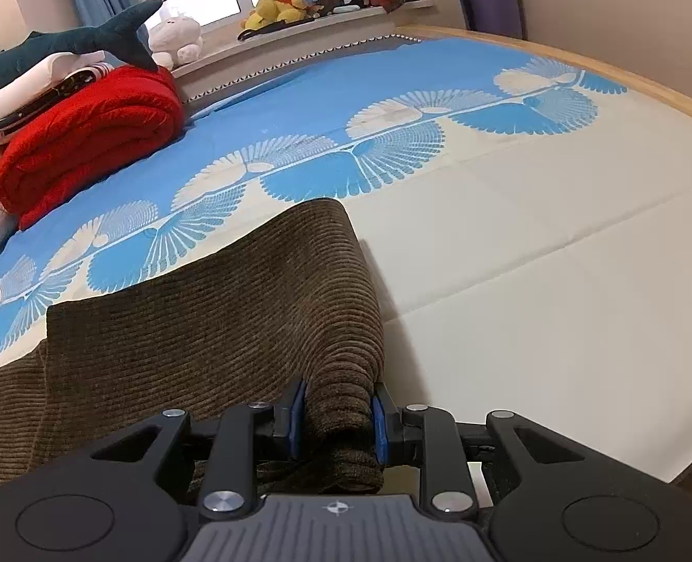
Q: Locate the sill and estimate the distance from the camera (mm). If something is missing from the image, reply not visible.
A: (327, 22), 1231 mm
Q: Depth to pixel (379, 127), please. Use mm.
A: By my estimate, pixel (379, 127) is 584 mm from the camera.
